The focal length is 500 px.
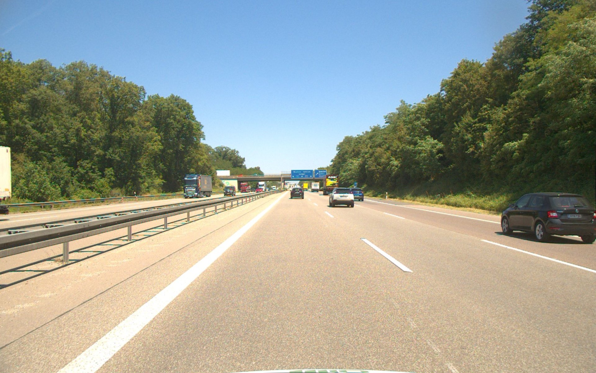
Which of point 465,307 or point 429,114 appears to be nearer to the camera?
point 465,307

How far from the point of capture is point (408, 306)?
6565 mm

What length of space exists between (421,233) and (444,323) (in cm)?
1159

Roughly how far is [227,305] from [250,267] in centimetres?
327

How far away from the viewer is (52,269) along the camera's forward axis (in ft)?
29.8

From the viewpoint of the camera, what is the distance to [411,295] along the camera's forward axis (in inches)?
284

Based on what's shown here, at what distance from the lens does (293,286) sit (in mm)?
7772

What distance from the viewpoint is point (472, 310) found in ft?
20.8

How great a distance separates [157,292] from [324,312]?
2.59m

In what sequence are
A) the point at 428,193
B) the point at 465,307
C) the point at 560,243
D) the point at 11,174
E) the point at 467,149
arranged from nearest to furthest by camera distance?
the point at 465,307, the point at 560,243, the point at 11,174, the point at 467,149, the point at 428,193

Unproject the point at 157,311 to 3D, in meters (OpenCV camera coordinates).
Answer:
(-1.80, 1.50, 6.18)

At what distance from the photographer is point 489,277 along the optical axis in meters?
8.84

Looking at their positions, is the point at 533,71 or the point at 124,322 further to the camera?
the point at 533,71

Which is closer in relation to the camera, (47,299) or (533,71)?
(47,299)

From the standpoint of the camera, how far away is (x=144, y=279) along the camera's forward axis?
8241 millimetres

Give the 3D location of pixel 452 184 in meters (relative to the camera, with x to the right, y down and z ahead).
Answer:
(17.14, 0.12, 57.37)

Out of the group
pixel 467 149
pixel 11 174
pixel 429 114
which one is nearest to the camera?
pixel 11 174

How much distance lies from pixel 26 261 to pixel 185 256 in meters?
3.13

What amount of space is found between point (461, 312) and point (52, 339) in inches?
183

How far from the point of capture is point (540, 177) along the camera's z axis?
3598cm

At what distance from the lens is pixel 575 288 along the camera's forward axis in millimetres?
7929

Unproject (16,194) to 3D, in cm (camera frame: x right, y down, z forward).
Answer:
(-1662, 61, 2909)

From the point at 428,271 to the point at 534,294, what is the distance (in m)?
2.23
